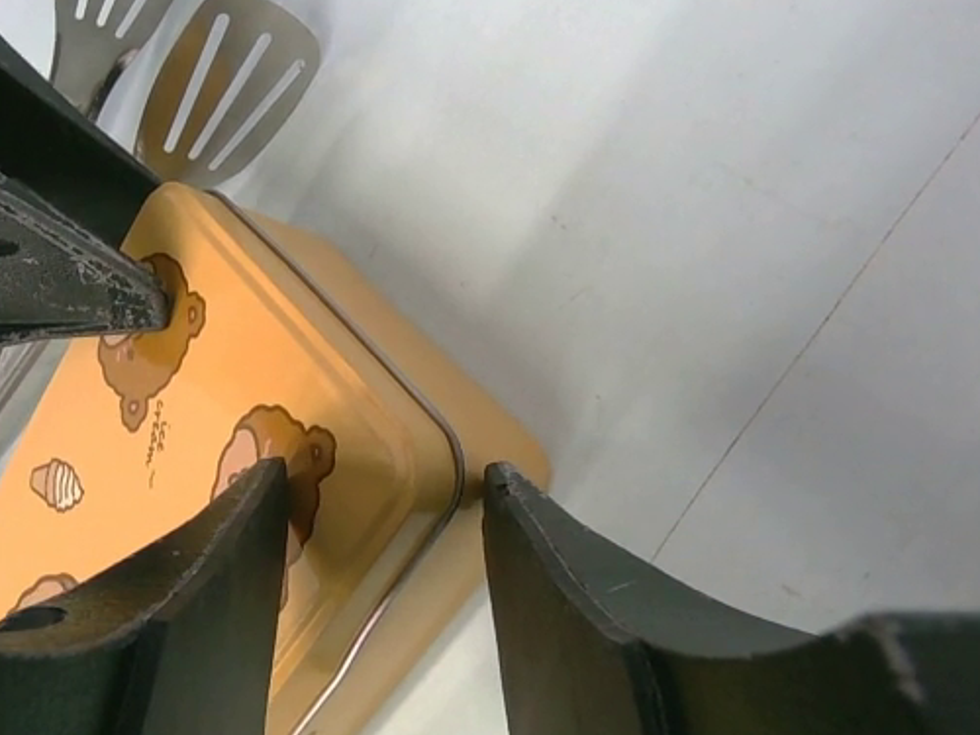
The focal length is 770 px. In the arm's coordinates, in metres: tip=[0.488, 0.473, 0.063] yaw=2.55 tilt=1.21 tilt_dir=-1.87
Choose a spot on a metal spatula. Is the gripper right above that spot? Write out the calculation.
Metal spatula: pixel (236, 73)
Going straight down, the gripper lands at: (385, 477)
Error right in the image ≈ -0.076 m
Error up in the image ≈ 0.135 m
Image right, in the arm's axes = (cos(yaw), sin(yaw)) = (cos(2.55), sin(2.55)) = (-0.830, 0.558)
Image up, in the arm's axes = (-sin(yaw), cos(yaw)) = (-0.558, -0.830)
Move = error right · image right + error up · image up = -0.076 · (-0.830, 0.558) + 0.135 · (-0.558, -0.830) = (-0.012, -0.154) m
Goal = tip + move = (0.488, 0.473) + (-0.012, -0.154) = (0.476, 0.319) m
Length of the move = √((-0.012)² + (-0.154)²) = 0.154 m
Lined up (within 0.02 m)? 0.154 ≥ 0.02, so no
